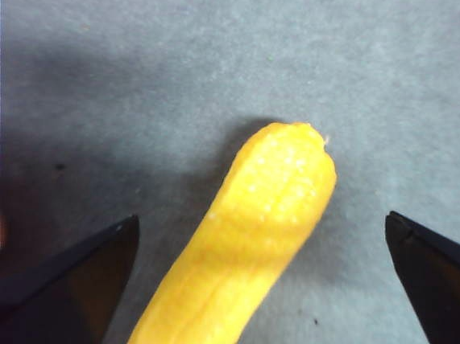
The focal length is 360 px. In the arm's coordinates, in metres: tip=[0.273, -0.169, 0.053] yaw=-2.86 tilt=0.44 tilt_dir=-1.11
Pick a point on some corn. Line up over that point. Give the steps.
Corn: pixel (250, 248)
Spot straight below the gripper: (264, 224)
Offset right in the image ~ -0.004 m
Offset up in the image ~ -0.008 m
Image right, in the arm's axes = (cos(yaw), sin(yaw)) = (cos(-2.86), sin(-2.86)) = (-0.961, -0.278)
Image up, in the arm's axes = (-sin(yaw), cos(yaw)) = (0.278, -0.961)
Move = offset right * image right + offset up * image up = -0.004 * (-0.961, -0.278) + (-0.008) * (0.278, -0.961) = (0.002, 0.009) m
New position = tip + move = (0.273, -0.169) + (0.002, 0.009) = (0.275, -0.160) m
Distance to move = sqrt(0.002**2 + 0.009**2) = 0.009 m
Lined up to begin with (within 0.02 m)? 0.009 < 0.02, so yes
